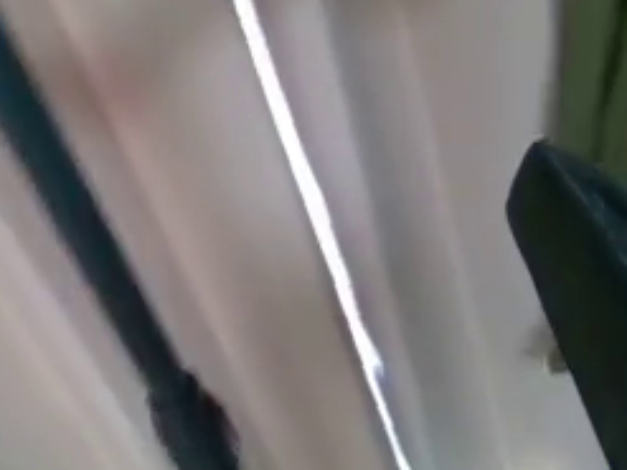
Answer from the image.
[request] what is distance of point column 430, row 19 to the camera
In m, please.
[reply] 0.547 m
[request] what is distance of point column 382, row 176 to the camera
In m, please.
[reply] 0.628 m
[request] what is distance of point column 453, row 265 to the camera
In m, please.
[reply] 0.687 m
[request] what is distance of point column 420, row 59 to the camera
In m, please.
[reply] 0.565 m
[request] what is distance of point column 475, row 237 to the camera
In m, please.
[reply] 0.665 m
